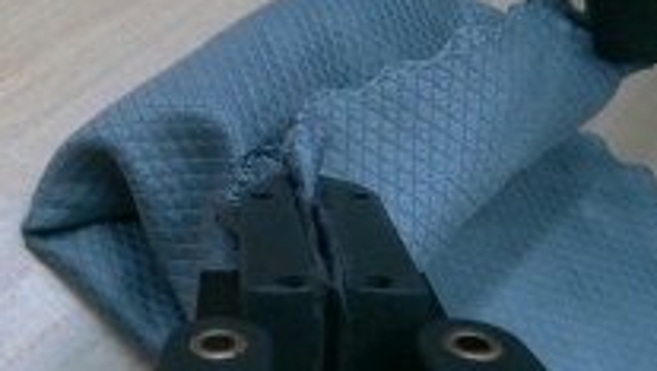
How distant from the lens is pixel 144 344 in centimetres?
12.0

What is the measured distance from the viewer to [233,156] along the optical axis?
10.9cm

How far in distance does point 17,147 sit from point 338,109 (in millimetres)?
81

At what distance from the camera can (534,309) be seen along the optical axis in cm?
15.1

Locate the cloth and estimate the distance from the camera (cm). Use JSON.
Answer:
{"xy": [452, 134], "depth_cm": 11.0}

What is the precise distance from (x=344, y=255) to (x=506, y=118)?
0.047m

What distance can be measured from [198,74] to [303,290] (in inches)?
2.22

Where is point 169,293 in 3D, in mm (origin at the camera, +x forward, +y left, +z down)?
(122, 29, 20)

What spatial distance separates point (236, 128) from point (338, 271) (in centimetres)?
3.9

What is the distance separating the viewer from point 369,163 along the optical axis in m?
0.104

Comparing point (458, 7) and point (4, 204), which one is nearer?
point (4, 204)

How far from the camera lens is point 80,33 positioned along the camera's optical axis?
0.167 metres

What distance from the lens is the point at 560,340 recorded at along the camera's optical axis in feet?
0.484

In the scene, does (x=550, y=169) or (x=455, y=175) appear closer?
(x=455, y=175)

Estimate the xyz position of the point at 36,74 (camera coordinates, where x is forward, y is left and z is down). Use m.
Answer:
(0.157, 0.069, -0.027)

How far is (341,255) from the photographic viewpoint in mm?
84

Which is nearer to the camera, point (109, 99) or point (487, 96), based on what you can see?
point (487, 96)

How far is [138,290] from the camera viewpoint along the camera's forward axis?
12.1cm
